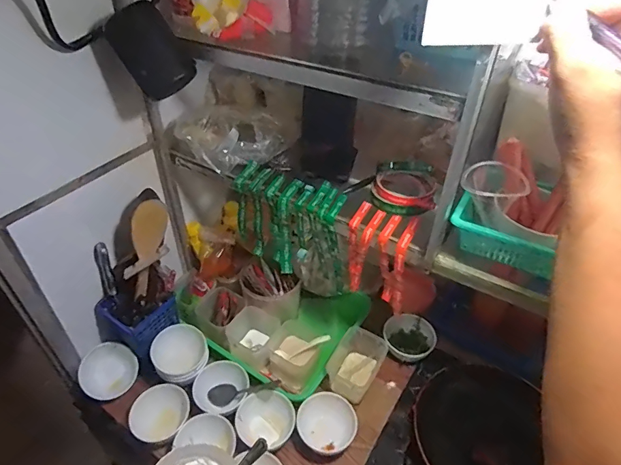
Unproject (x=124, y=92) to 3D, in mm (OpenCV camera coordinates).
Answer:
(-274, -206, 591)

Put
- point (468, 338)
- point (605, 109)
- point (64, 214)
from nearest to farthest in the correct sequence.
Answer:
point (605, 109) < point (64, 214) < point (468, 338)

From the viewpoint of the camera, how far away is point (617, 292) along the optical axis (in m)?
0.30

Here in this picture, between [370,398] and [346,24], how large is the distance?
59.6cm

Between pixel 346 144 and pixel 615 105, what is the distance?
0.35 metres

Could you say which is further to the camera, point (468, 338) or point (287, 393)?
point (468, 338)

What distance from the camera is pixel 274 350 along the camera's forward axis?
2.477ft

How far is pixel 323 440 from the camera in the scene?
0.68 m

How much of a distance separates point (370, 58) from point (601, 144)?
30.3cm

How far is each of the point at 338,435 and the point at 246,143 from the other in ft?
1.62

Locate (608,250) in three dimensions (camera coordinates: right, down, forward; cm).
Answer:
(21.0, 1.2, 30.3)

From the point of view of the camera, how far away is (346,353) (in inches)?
30.79

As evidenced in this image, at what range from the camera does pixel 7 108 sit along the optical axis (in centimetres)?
52.6

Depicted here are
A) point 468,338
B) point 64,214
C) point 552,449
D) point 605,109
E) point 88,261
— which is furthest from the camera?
point 468,338

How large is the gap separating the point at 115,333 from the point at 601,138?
724 millimetres

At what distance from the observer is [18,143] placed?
58.5 centimetres

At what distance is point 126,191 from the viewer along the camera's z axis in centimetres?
68.0

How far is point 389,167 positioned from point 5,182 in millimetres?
583

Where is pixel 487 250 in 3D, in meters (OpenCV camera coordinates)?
(0.217, 0.022, 0.520)

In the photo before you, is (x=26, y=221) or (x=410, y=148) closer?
(x=26, y=221)

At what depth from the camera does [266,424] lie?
0.69m

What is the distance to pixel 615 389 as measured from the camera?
0.30 m

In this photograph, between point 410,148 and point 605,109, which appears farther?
point 410,148
